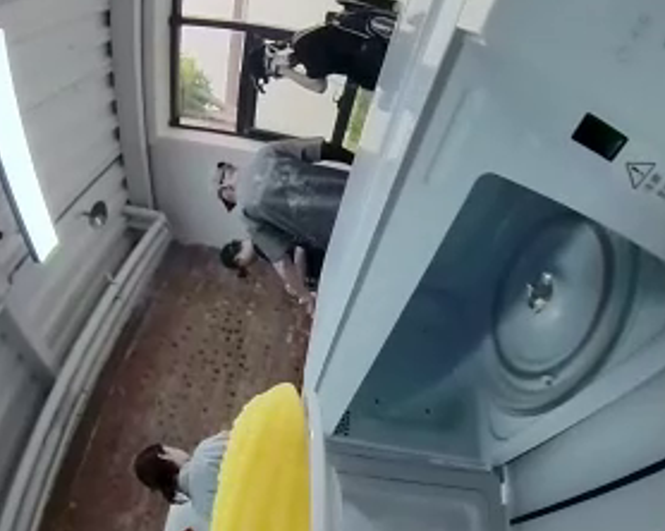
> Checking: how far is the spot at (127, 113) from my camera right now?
About 291.9 cm
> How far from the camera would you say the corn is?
About 10.9 cm
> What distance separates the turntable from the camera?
About 32.0 cm
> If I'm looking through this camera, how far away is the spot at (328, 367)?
About 23.6 cm
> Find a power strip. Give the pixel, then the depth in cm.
I can't tell, because I don't see any power strip.
